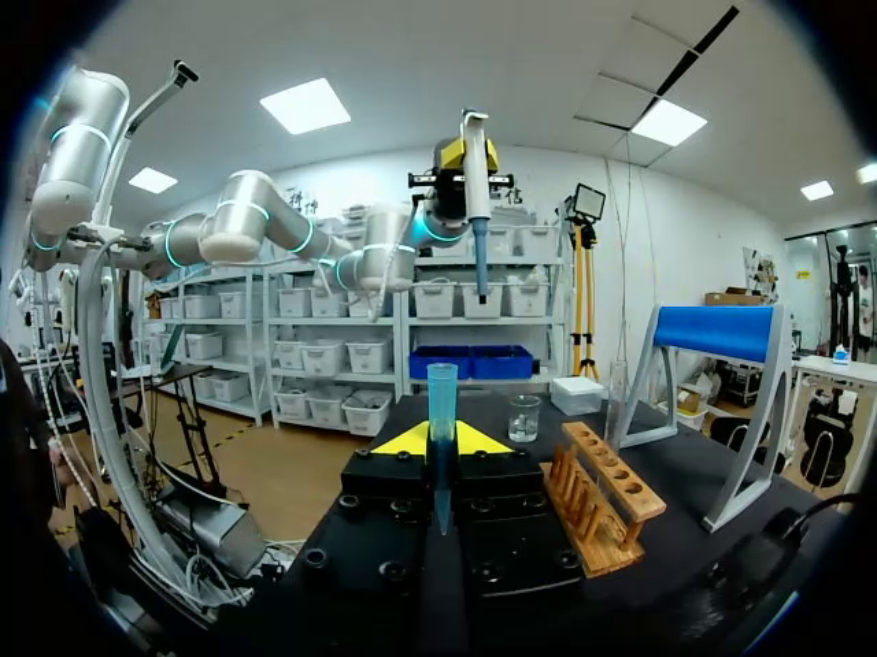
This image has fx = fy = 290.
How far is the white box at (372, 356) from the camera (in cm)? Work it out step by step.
Real size ≈ 31.3 cm
Edges: (349, 358), (390, 356)
Size in pixels = √((390 - 349)² + (358 - 356)²) = 41 px
Depth = focal length · real size / size in pixels = 290 · 31.3 / 41 = 221.4 cm
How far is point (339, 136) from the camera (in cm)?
217.2
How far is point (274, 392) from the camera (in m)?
2.10
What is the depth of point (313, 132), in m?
2.03
